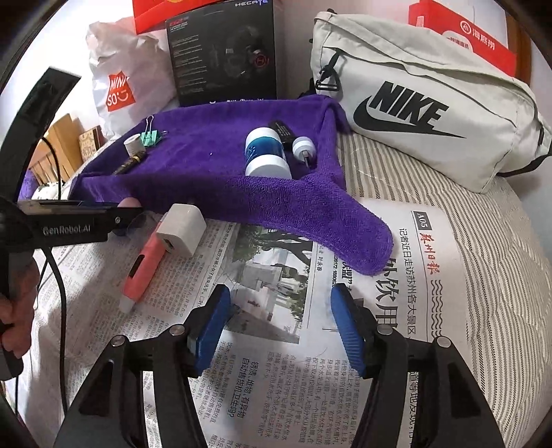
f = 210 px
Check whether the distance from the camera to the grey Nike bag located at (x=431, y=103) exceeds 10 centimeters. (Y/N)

Y

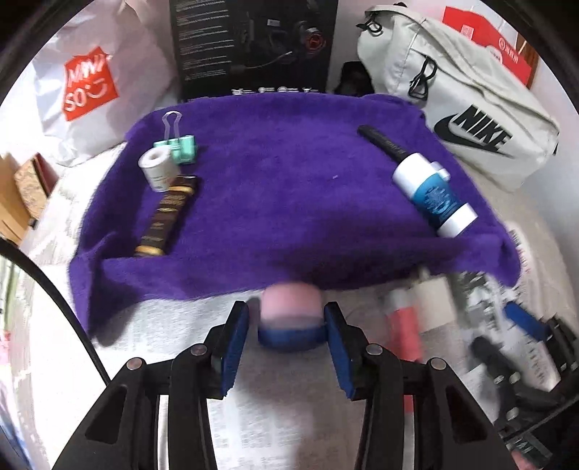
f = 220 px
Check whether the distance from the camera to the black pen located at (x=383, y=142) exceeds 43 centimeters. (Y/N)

N

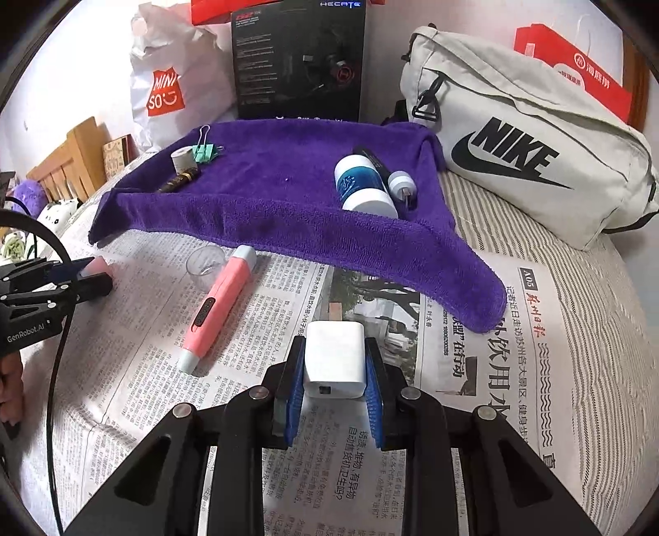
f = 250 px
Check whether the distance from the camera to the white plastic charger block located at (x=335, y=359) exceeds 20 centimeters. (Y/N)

N

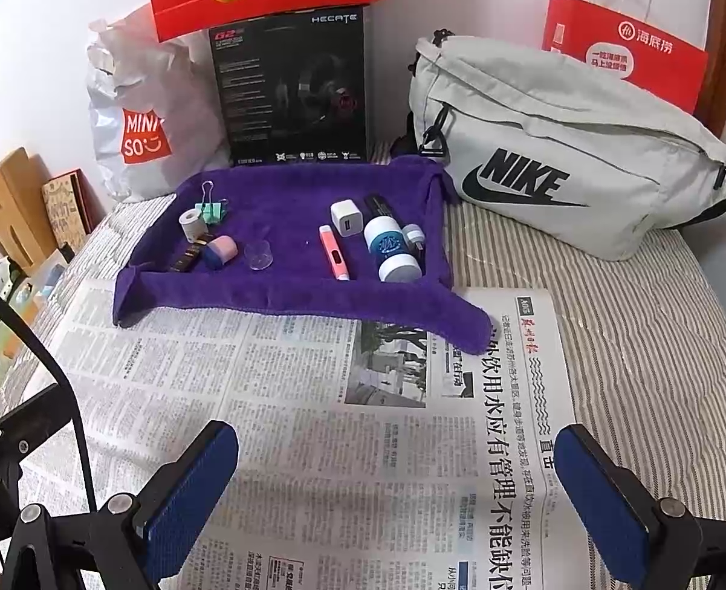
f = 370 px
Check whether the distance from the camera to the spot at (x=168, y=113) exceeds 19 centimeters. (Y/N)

Y

